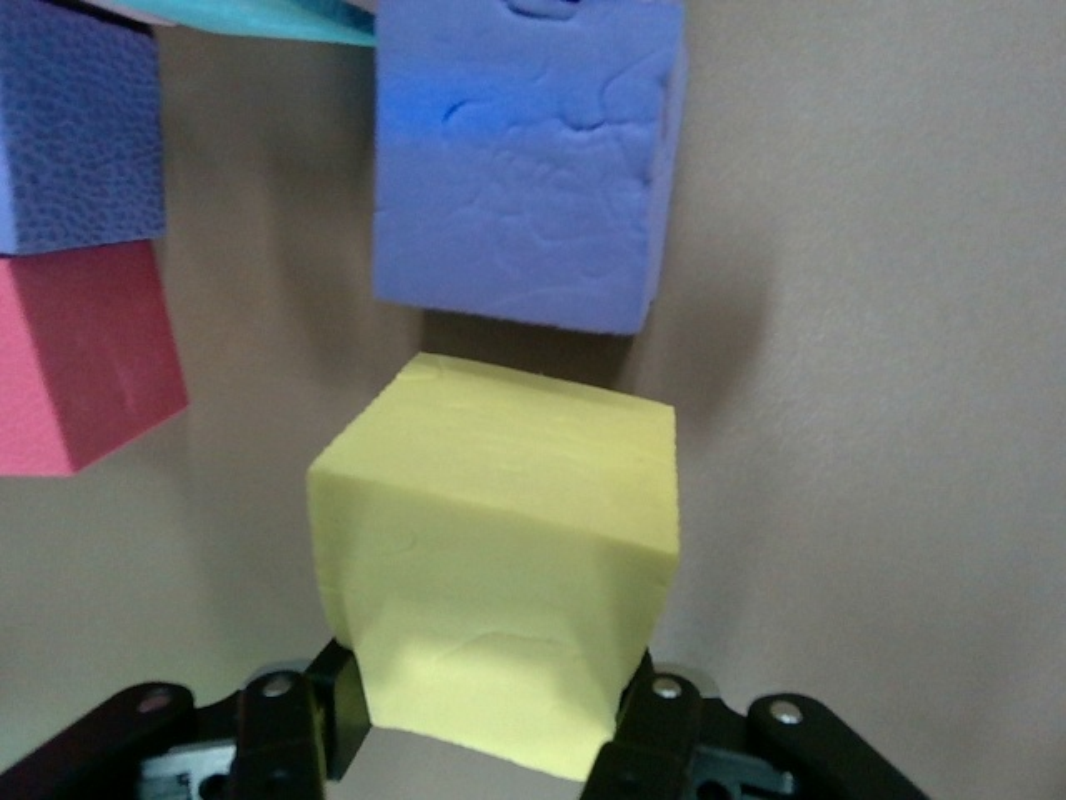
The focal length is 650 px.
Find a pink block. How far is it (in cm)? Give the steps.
Pixel: (90, 370)
Edges: (71, 251), (96, 458)
Size in the image = sqrt((96 - 71)**2 + (458 - 251)**2) = 209 px
Actual size ~ 5.9 cm
Distance from the camera = focal length * actual size / size in the image = 650 * 5.9 / 209 = 18.3 cm
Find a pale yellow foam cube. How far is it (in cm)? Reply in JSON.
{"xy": [493, 507], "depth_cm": 10.1}
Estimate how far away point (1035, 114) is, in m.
0.149
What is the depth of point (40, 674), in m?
0.300
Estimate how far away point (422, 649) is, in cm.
11.8
